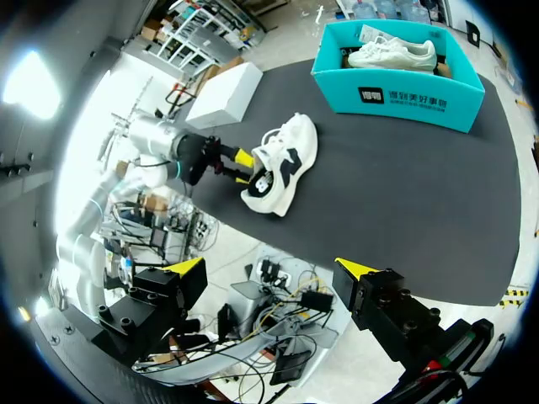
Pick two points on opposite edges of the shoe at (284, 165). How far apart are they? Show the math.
Actual size: about 13.6 cm
Edges: (254, 148), (301, 175)
Size in pixels = sqrt((301 - 254)^2 + (175 - 148)^2) = 54 px
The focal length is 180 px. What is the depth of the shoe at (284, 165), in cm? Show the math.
Distance from the camera = focal length * actual size / size in pixels = 180 * 13.6 / 54 = 45.3 cm
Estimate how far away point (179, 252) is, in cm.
189.1
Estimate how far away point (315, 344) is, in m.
0.64
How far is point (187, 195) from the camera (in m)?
0.80
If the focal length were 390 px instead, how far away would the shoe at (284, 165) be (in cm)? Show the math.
Distance from the camera = focal length * actual size / size in pixels = 390 * 13.6 / 54 = 98.2 cm
